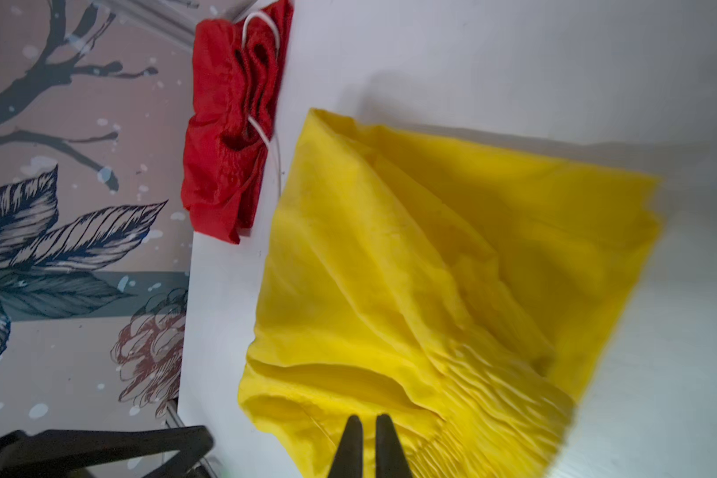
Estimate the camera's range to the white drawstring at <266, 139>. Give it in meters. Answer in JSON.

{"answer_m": 0.393}

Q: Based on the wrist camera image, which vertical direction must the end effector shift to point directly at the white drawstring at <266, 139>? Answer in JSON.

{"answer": "up"}

